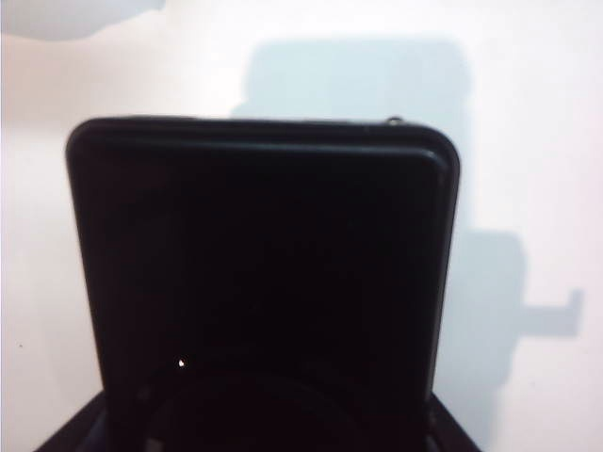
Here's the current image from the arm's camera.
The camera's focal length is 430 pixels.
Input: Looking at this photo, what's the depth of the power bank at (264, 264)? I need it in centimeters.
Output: 7.5 cm
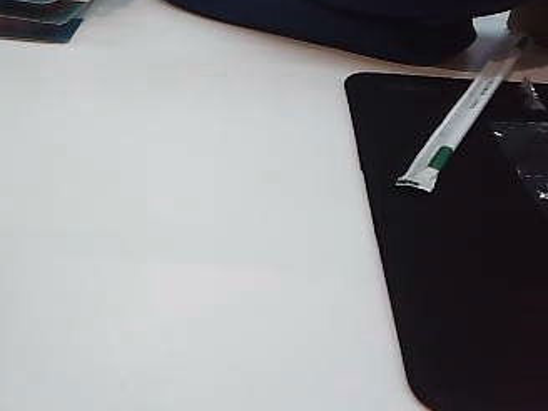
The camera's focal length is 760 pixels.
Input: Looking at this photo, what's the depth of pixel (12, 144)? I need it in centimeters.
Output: 42.0 cm
